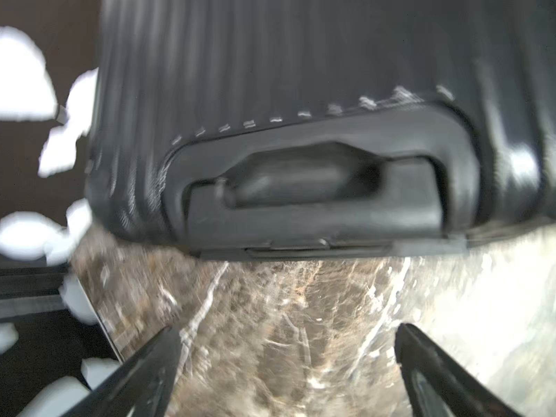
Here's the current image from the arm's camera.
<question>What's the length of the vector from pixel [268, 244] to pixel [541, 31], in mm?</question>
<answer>It's about 174 millimeters.</answer>
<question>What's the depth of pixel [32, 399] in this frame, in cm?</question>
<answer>I'd estimate 36.1 centimeters.</answer>
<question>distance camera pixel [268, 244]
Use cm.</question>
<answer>Its depth is about 14.8 centimeters.</answer>
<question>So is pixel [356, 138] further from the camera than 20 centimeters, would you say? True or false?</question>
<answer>False.</answer>
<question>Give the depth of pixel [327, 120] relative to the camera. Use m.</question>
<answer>Depth: 0.138 meters.</answer>
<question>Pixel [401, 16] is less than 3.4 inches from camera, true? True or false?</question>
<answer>False.</answer>
